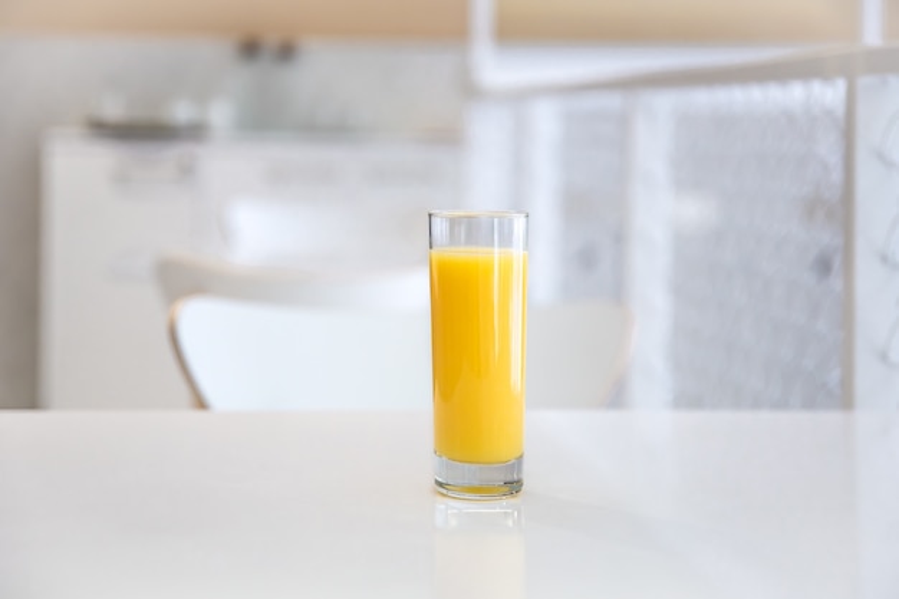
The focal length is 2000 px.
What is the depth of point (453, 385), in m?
1.139
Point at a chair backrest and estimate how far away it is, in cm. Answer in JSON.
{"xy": [374, 356], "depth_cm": 184.0}
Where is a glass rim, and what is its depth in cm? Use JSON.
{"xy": [478, 213], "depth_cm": 113.5}
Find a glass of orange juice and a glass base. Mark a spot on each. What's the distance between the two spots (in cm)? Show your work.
Glass of orange juice: at (478, 349), depth ≈ 113.0 cm
Glass base: at (477, 479), depth ≈ 112.5 cm
Difference across the image ≈ 7.3 cm
Depth difference = 113.0 - 112.5 = 0.5 cm
Straight-line distance = √(difference across the image² + depth difference²) = √(7.3² + 0.5²) = 7.3 cm
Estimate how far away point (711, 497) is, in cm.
113.1
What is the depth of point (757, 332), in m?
2.288
